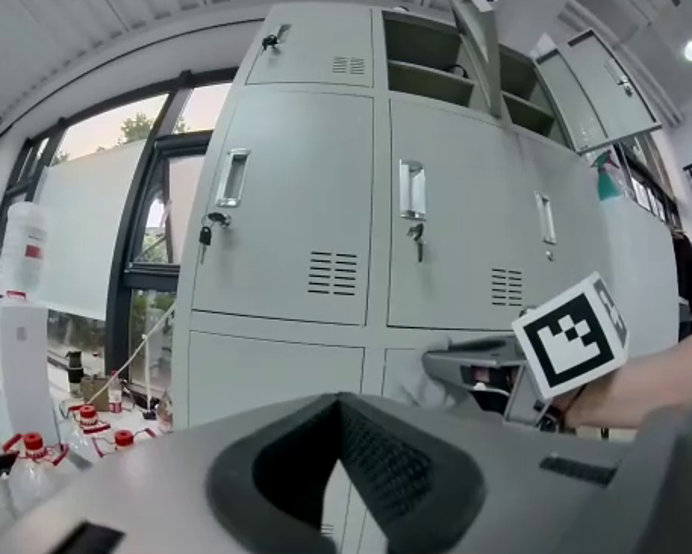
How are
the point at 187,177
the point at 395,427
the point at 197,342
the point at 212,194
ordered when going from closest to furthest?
the point at 395,427, the point at 197,342, the point at 212,194, the point at 187,177

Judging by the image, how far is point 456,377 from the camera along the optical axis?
0.692 feet

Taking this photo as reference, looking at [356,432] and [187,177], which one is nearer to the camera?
[356,432]

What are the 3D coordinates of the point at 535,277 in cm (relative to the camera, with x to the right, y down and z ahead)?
(34.5, -0.1, 35.1)

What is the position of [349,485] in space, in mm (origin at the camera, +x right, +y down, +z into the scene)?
(8, 321, 276)

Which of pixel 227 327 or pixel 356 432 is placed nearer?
pixel 356 432

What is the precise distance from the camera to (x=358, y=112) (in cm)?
37.1

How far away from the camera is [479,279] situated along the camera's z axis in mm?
340

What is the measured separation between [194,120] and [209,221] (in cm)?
165.5

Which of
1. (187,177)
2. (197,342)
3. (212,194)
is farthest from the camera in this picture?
(187,177)

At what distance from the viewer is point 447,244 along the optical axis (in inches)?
13.58

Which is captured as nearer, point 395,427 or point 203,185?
point 395,427

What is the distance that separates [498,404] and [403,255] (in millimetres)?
230

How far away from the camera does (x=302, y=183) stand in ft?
1.120

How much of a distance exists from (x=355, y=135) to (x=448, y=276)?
0.284m

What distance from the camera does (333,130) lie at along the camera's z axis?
0.361 metres

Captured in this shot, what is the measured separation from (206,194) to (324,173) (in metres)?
0.198

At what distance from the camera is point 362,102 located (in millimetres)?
376

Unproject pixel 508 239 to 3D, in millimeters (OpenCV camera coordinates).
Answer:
(286, -67, 357)

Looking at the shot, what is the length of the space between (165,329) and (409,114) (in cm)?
136.1

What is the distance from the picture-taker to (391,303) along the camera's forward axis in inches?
12.74

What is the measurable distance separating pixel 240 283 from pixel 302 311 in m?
0.100

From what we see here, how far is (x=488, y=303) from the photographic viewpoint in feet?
1.101
